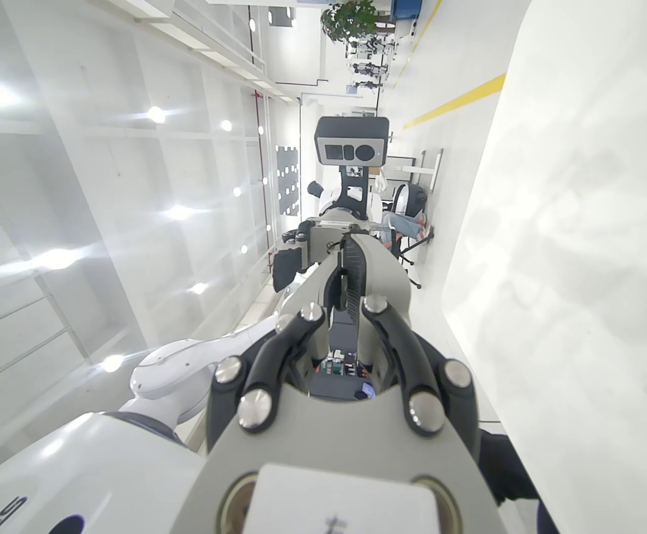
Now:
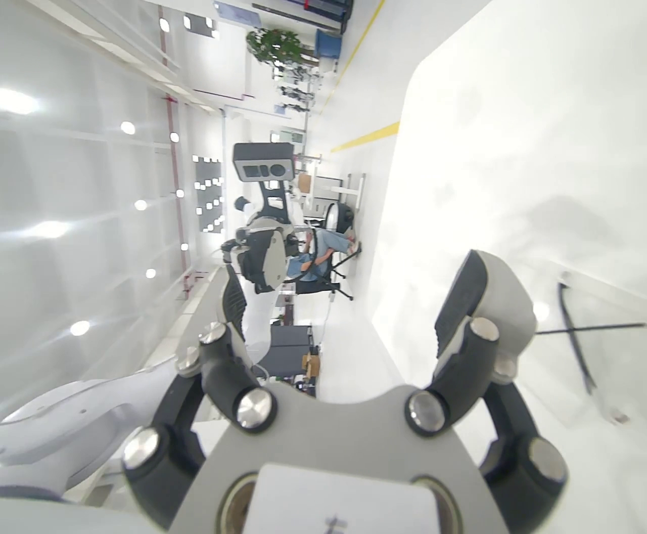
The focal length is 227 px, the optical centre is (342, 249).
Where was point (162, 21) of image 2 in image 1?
[251, 21]
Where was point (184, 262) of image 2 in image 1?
[268, 241]
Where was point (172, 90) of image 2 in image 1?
[259, 86]
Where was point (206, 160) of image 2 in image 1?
[285, 148]
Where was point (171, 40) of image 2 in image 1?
[257, 38]
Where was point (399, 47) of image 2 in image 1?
out of view
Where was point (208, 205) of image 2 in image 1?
[287, 190]
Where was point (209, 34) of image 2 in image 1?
[289, 24]
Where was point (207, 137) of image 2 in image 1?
[286, 127]
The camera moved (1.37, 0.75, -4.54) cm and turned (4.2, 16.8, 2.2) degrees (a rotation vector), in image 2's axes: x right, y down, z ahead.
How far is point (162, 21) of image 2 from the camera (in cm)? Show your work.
Match in image 1: (251, 21)
Lens distortion: small
Without the rotation = (251, 21) rotated by (-4.2, -16.8, -2.2) degrees = (162, 20)
Shift in y = 20 - 21 = -1 px, too small to triangulate
Depth by eye ~ 531.2 cm
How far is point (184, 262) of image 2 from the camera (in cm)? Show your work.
Match in image 1: (268, 241)
Lens distortion: small
Without the rotation = (268, 241) rotated by (-4.2, -16.8, -2.2) degrees = (184, 263)
Shift in y = 263 - 262 = 1 px, too small to triangulate
Depth by eye ~ 684.1 cm
